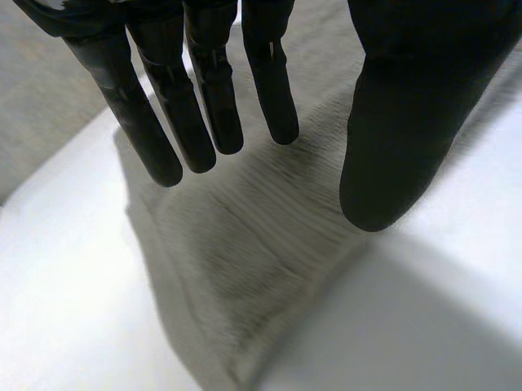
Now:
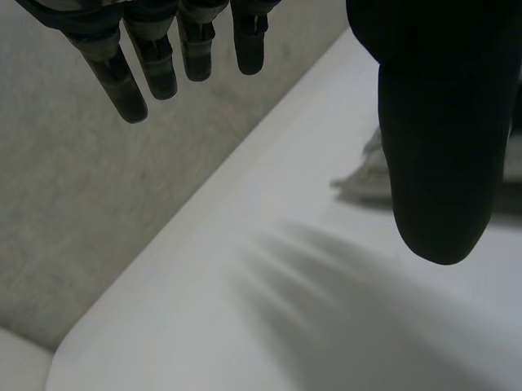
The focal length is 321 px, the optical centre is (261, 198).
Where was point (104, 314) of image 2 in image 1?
[54, 169]
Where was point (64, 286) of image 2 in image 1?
[10, 142]
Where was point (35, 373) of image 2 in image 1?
out of view
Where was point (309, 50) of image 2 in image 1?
out of view
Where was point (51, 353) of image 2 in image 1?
[0, 205]
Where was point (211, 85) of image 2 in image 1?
out of view
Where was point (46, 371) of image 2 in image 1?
out of view
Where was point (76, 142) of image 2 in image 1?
out of view
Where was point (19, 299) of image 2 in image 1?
out of view
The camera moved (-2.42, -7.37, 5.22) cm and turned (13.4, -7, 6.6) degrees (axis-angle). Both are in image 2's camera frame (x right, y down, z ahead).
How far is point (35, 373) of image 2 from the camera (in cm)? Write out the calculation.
Match in image 1: out of view, so can't triangulate
Depth ≈ 51.4 cm
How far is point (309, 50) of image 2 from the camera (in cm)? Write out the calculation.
Match in image 1: out of view, so can't triangulate
Depth ≈ 75.2 cm
